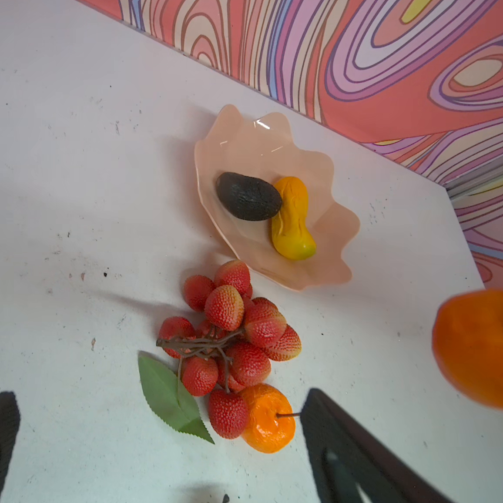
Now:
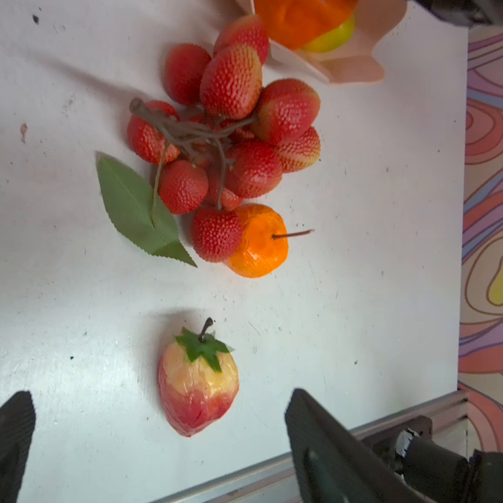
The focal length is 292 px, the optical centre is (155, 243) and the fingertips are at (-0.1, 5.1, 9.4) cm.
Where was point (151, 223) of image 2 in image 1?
[177, 403]
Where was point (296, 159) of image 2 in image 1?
[281, 353]
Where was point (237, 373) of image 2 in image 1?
out of view
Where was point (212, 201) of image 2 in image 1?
[223, 384]
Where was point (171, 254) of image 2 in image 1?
[193, 431]
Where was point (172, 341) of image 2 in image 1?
out of view
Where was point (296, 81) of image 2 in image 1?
[267, 305]
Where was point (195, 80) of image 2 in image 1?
[203, 299]
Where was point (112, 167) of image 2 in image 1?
[148, 362]
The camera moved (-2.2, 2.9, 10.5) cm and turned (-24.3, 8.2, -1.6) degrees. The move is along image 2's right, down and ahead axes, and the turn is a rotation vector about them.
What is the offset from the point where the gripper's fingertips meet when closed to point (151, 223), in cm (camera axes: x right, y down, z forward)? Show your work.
In image 1: (177, 403)
Lens distortion: small, but non-square pixels can throw off triangulation
Depth ≈ 20.8 cm
Right of the camera = (x − centre x) × depth / focal length = (151 − 155) × 20.8 / 292 = -0.3 cm
Down from the camera = (y − centre y) × depth / focal length = (223 − 243) × 20.8 / 292 = -1.4 cm
From the fingertips = (right, down, depth) − fingertips = (-0.3, -1.4, 20.8) − (-0.1, 5.1, 9.4) = (-0.2, -6.5, 11.4) cm
Between the fingers? no
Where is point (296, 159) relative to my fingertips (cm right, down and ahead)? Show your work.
In image 1: (281, 353)
Lens distortion: small
With the camera's turn undone = (281, 353) rotated by (24.3, -8.2, 1.6) degrees = (226, 225)
Shift in x = 226 − 296 = -70 px
Pixels from centre = 226 − 155 = 71 px
Depth = (focal length × move right − pixels from centre × move ahead) / shift = (292 × (-2.2) − 71 × 10.5) / (-70) = (-642.4 − 745.5) / (-70) = -1387.9 / (-70) = 19.8 cm
Right of the camera ≈ 9.6 cm
Down from the camera ≈ -5.4 cm
From the fingertips = (right, down, depth) − fingertips = (9.6, -5.4, 19.8) − (-0.1, 5.1, 9.4) = (9.7, -10.5, 10.4) cm
Between the fingers? no
